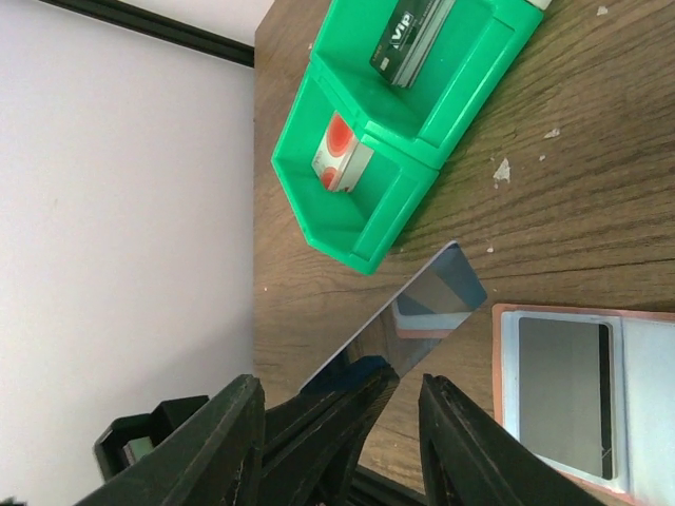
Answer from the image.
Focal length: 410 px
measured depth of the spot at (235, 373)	0.735m.
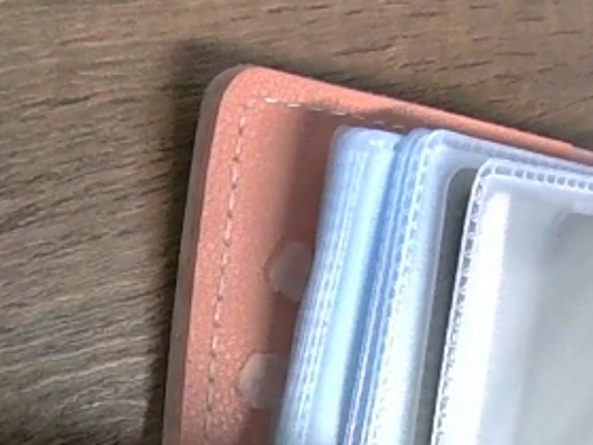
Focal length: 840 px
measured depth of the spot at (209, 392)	0.090m.
